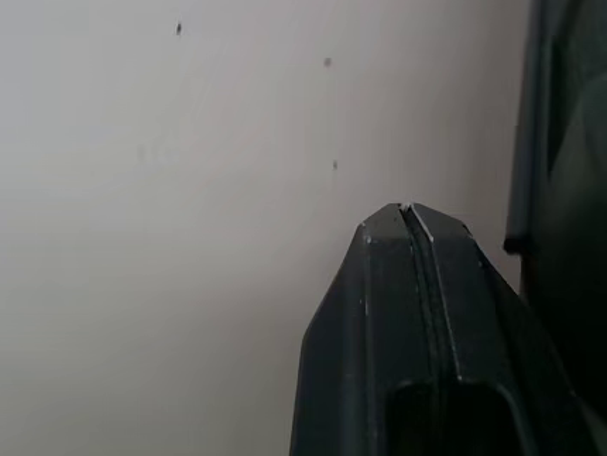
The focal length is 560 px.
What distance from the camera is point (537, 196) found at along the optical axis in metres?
0.083

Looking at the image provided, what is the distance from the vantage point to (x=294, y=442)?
0.059 m

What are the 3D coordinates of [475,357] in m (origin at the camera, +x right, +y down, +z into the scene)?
(0.019, 0.014, 0.060)

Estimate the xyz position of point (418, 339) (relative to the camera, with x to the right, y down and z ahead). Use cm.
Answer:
(1.3, 1.2, 6.2)

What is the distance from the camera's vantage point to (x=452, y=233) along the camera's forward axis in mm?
76

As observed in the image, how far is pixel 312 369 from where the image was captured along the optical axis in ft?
0.211

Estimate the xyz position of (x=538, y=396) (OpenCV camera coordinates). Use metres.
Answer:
(0.025, 0.018, 0.059)

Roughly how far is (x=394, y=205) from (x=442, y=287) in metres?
0.023

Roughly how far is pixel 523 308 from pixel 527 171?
0.033 m

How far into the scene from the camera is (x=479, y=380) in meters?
0.058

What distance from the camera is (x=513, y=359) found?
0.061 meters

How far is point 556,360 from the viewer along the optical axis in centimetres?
6.3

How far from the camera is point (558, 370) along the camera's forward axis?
6.2cm

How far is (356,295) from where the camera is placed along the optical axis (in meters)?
0.069
